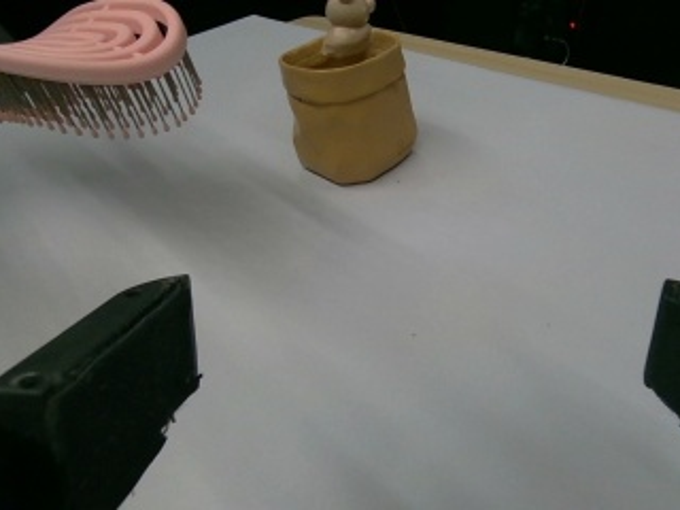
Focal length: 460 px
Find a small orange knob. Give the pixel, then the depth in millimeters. This photo doesn't show any small orange knob.
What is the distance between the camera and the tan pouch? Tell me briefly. It's 267 mm away.
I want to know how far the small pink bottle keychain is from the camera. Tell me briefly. I can't see the small pink bottle keychain here.
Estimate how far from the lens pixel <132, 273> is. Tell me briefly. Close to 270 mm.
